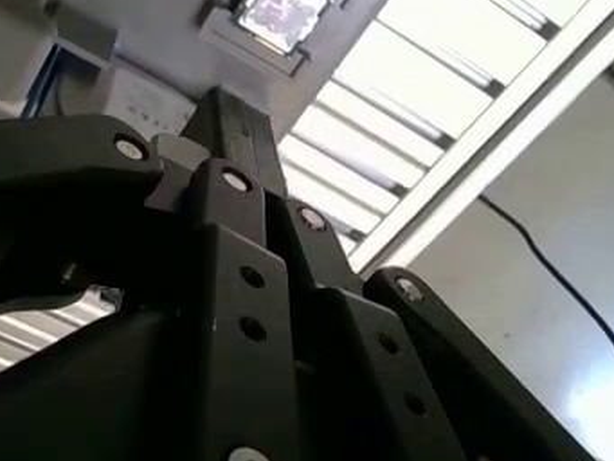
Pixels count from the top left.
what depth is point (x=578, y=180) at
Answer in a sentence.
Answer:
Relative to the camera, point (x=578, y=180) sits at a depth of 147.0 cm.
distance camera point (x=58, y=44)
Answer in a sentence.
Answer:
The distance between the lens and point (x=58, y=44) is 30.3 cm.
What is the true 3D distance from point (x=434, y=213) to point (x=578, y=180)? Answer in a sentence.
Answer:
The distance of point (x=434, y=213) from point (x=578, y=180) is about 112.4 cm.
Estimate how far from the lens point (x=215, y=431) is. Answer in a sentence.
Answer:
The camera is separated from point (x=215, y=431) by 6.7 cm.
